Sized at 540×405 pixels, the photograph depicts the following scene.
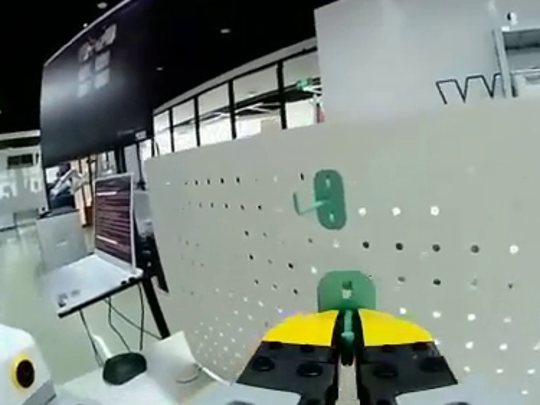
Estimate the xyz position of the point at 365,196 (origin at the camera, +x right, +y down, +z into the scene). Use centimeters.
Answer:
(6.5, -0.4, 20.2)

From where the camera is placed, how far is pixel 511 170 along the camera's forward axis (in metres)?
0.131

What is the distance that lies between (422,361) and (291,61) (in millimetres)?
3905

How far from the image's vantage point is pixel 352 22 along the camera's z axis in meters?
2.465

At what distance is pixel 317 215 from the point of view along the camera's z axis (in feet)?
0.769

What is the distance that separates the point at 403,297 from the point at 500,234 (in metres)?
0.084

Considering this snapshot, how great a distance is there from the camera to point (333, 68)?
267.8cm

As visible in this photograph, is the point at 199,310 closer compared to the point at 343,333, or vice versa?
the point at 343,333

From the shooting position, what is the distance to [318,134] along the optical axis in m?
0.219

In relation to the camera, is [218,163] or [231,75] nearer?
[218,163]

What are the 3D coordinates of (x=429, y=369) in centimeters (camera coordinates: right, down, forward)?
(3.9, 4.6, 6.4)

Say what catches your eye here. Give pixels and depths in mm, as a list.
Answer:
- hook assembly (346,291): 121 mm

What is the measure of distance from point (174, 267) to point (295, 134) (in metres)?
0.308

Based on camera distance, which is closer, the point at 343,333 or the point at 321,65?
the point at 343,333

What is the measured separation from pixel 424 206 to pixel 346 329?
0.108 metres

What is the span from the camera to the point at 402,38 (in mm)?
2212

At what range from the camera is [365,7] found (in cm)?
235.4

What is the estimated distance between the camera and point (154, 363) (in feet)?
1.695
